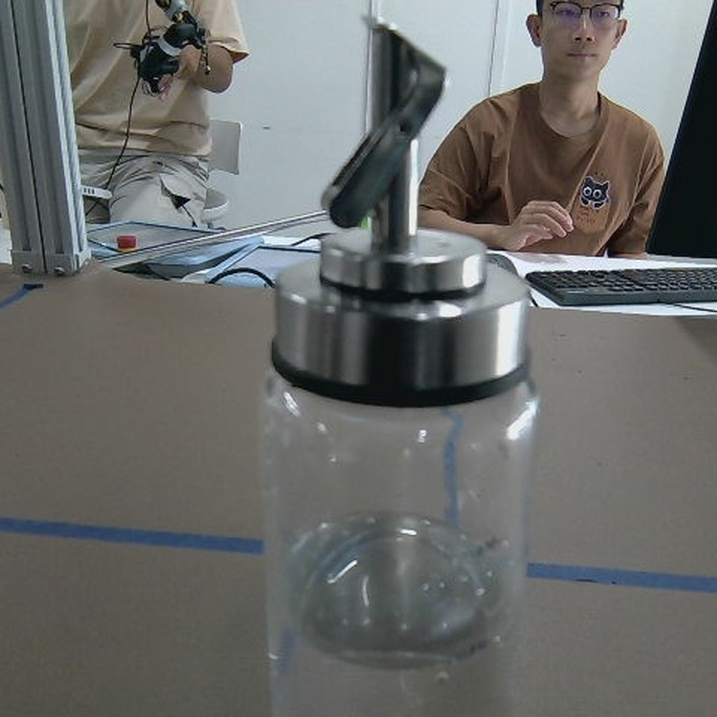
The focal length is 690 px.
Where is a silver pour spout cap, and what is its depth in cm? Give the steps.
Position in the image: (402, 320)
Edge pixels: (396, 405), (420, 52)
Apparent span = √((420 - 396)² + (405 - 52)²) = 354 px
Real span ≈ 6.1 cm
Depth = focal length × real span / apparent span = 690 × 6.1 / 354 = 11.9 cm
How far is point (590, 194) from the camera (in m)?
1.494
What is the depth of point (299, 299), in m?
0.124
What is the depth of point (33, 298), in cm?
61.8
